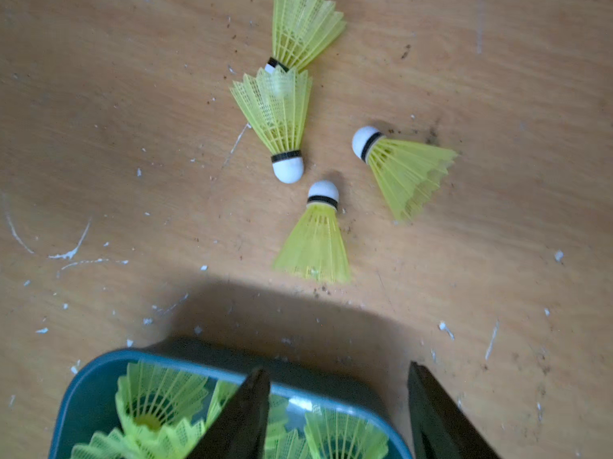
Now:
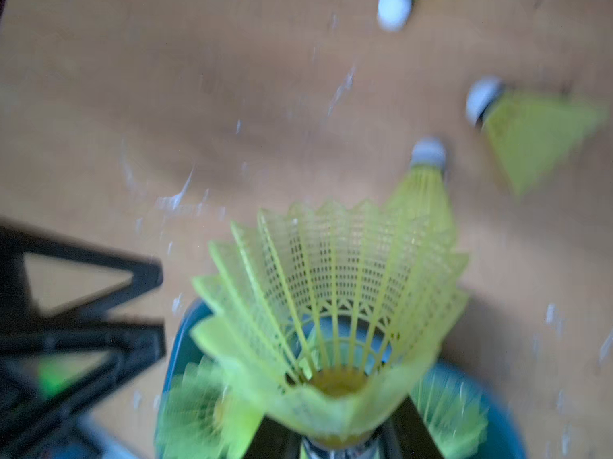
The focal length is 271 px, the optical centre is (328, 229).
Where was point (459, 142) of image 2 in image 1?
[351, 180]
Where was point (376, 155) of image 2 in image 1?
[279, 196]
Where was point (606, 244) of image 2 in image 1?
[477, 258]
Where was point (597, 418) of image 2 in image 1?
[490, 416]
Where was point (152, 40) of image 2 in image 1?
[38, 89]
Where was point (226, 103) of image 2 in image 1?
[124, 152]
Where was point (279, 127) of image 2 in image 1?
[182, 173]
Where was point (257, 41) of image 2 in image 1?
[155, 91]
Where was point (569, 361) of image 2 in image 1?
[462, 368]
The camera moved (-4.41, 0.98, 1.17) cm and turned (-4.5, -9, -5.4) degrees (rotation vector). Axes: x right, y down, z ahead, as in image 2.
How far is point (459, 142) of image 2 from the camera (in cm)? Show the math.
Match in image 1: (351, 180)
Lens distortion: small, but non-square pixels can throw off triangulation
Depth ≈ 22.1 cm
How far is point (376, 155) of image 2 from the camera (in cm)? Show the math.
Match in image 1: (279, 196)
Lens distortion: small
Corrected for the turn = (279, 196) rotated by (4.5, 9, 5.4) degrees = (326, 172)
Shift in x = 326 - 376 = -50 px
Pixels from centre = 326 - 328 = -2 px
Depth = (focal length · move right - pixels from centre · move ahead) / shift = (271 · (-4.41) - (-2) · 1.17) / (-50) = (-1195.11 - (-2.34)) / (-50) = -1192.77 / (-50) = 23.9 cm
